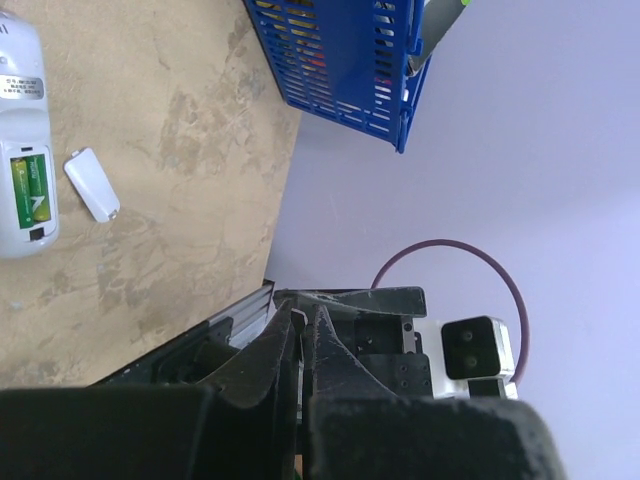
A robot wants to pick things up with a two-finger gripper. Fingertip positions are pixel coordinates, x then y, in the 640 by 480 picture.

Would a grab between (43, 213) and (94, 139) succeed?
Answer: No

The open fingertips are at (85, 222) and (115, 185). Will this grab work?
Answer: Yes

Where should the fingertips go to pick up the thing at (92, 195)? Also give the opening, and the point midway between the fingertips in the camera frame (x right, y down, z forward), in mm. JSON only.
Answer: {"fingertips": [[81, 221], [116, 180]], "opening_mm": 45, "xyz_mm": [-187, -36, 318]}

